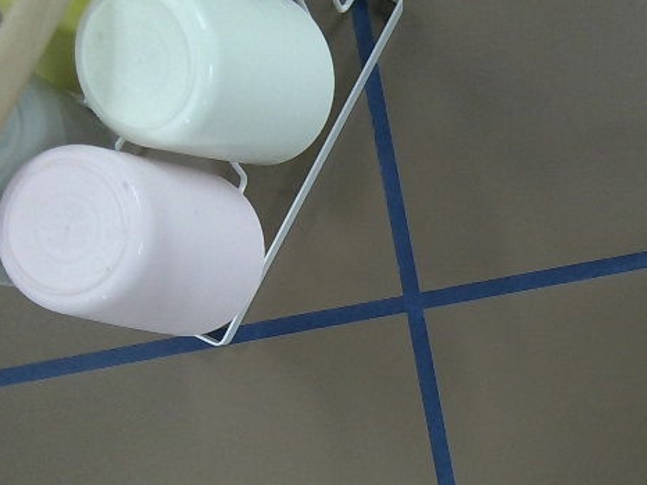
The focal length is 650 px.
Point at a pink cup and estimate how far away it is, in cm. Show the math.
Pixel: (118, 238)
Opposite edges: (113, 322), (147, 161)
Size in the image = √((147 - 113)² + (322 - 161)²) = 165 px
Physical size ≈ 5.9 cm
Depth = focal length · physical size / size in the image = 650 · 5.9 / 165 = 23.2 cm
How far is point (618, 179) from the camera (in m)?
0.380
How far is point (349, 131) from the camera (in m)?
0.378
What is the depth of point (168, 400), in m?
0.375
